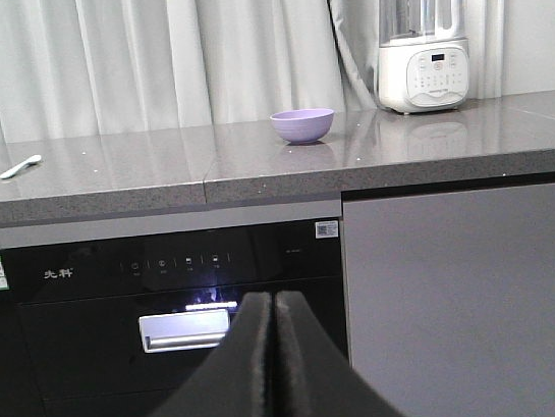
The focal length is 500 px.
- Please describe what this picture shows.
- The picture shows a polished stone counter holding a purple bowl, a white appliance with a clear jug and a small pale utensil, above a black built-in panel and a grey cabinet front, with pale curtains behind and a dark gripper at the bottom edge.
- i need the depth for the white blender near (424, 47)
Answer in a sentence.
- The white blender near (424, 47) sits about 3.9 feet away.
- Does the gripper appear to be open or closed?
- The gripper appears to be closed.
- distance from point (267, 23) to point (214, 51)? Tell me briefly.
- Somewhere around 0.5 feet.
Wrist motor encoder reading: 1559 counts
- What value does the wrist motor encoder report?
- 1559 counts
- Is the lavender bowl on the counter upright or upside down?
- The lavender bowl is upright.
